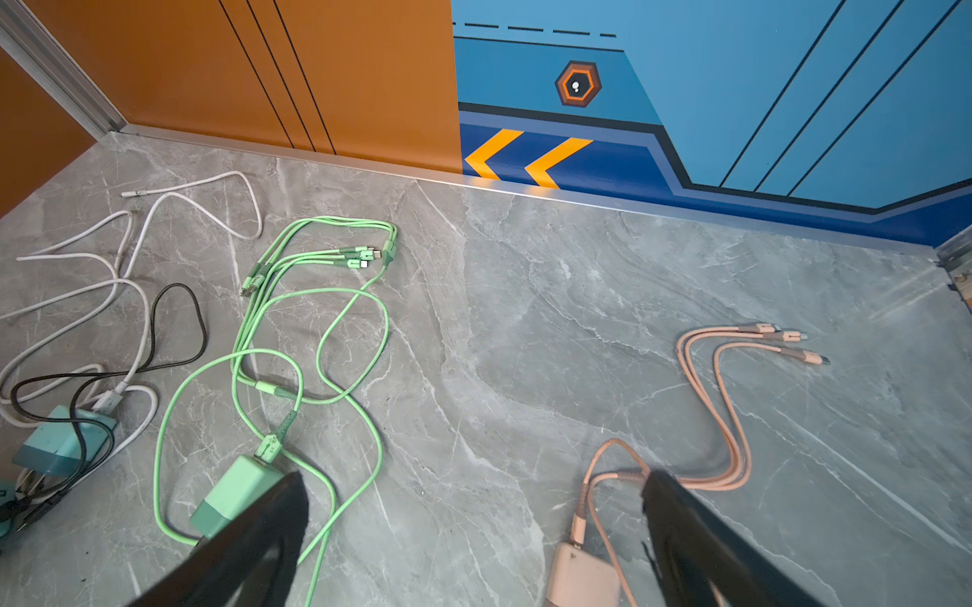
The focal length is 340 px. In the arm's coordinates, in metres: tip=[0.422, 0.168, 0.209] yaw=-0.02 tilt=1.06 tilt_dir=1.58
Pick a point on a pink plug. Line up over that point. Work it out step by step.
Pink plug: at (578, 577)
Where the gripper would land: (488, 524)
Offset right in the image ≈ 0.058 m
Offset up in the image ≈ -0.027 m
Image right, in the arm's axes = (cos(yaw), sin(yaw)) = (cos(-0.02), sin(-0.02)) = (1.000, -0.020)
Image up, in the arm's axes = (-sin(yaw), cos(yaw)) = (0.020, 1.000)
Move = offset right × image right + offset up × image up = 0.058 × (1.000, -0.020) + (-0.027) × (0.020, 1.000) = (0.057, -0.028) m
Target = tip + move = (0.422, 0.168) + (0.057, -0.028) = (0.479, 0.140) m
Length of the move = √(0.057² + (-0.028)²) = 0.064 m
Already lined up (within 0.02 m)? 0.064 ≥ 0.02, so no
